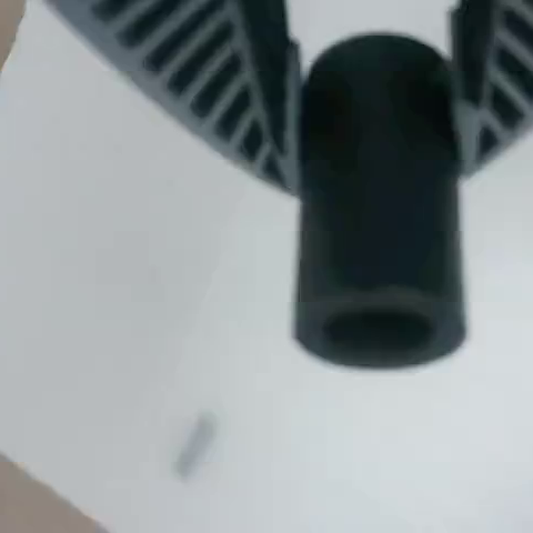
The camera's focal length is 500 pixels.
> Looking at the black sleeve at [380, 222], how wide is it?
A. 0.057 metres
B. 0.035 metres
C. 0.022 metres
B
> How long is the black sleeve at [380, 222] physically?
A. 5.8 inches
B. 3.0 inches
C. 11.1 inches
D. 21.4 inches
B
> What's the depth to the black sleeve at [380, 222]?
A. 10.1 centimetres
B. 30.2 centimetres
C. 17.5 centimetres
A
